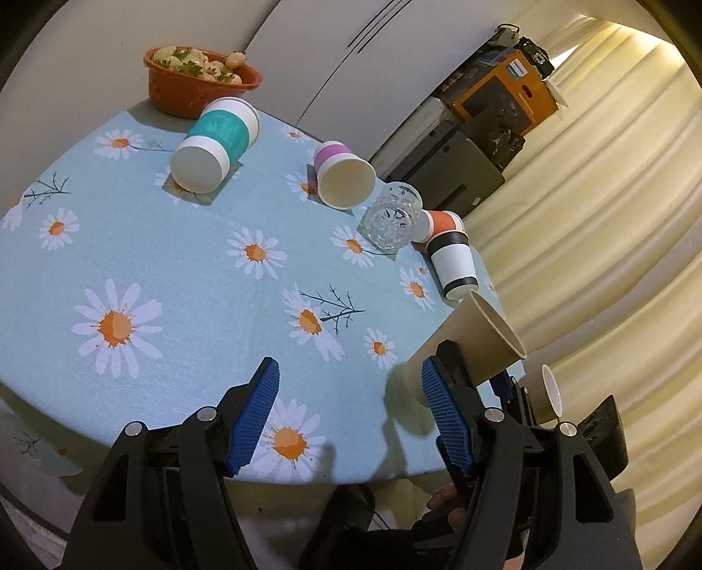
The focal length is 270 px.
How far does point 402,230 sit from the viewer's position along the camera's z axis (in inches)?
13.27

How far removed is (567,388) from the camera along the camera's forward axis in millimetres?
710

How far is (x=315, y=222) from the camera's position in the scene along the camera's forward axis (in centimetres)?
30.0

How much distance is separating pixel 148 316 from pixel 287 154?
304 millimetres

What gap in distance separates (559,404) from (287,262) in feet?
1.589

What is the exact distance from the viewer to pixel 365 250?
33.3 centimetres

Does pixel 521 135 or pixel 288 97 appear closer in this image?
pixel 521 135

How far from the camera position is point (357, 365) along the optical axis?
22.7cm

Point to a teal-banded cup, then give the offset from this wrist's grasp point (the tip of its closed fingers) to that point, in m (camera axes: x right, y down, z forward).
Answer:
[215,145], offset (-0.114, -0.159, 0.051)

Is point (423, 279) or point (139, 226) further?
point (423, 279)

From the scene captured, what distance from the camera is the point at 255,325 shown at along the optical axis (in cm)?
18.7

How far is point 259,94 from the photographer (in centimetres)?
114.2

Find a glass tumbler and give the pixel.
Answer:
(391, 217)

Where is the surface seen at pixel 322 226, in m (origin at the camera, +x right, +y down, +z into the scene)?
(-0.035, -0.077, 0.305)

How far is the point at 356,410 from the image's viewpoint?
0.656ft

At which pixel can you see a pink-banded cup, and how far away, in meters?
(345, 176), 0.308 meters

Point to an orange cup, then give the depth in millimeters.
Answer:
(441, 224), 409 millimeters

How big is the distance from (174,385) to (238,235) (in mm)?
140

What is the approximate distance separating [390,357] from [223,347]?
0.157 m

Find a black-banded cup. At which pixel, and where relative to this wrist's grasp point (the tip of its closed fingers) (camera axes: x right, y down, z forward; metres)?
(452, 265), offset (0.149, -0.076, 0.253)

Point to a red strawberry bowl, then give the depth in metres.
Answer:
(198, 83), 0.197 metres

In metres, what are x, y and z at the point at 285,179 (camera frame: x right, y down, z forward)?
(-0.084, -0.142, 0.311)
